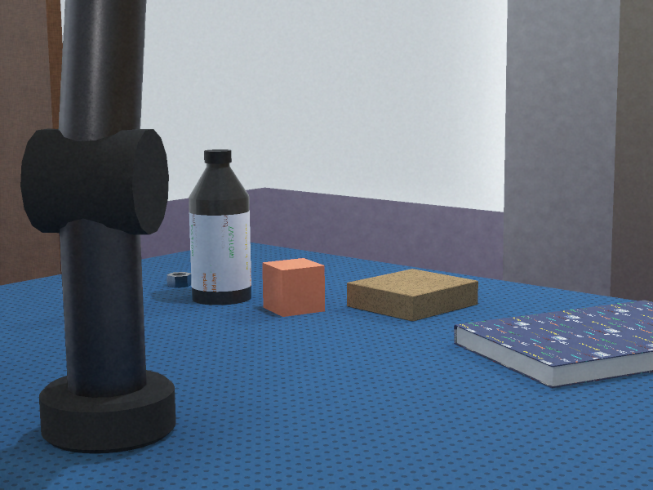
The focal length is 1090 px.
Operator: Determine whether the spot at pixel (x=109, y=344) is located at a distance greater than 140 centimeters from the camera. Yes or no?
Robot: no
Operator: Give me the depth of the bottle @ (x=219, y=234). Give it in cm.
Robot: roughly 117.8 centimeters
Operator: Camera distance of the box @ (x=412, y=294) in cm?
Robot: roughly 111.0 centimeters
Operator: Verify: the nut @ (x=179, y=279) has smaller depth from the camera than the spot at pixel (x=475, y=441). Yes or no?
Robot: no
Operator: Which is at a greater distance from the camera, the spot at pixel (x=94, y=330) or the block @ (x=293, y=287)?
Robot: the block @ (x=293, y=287)
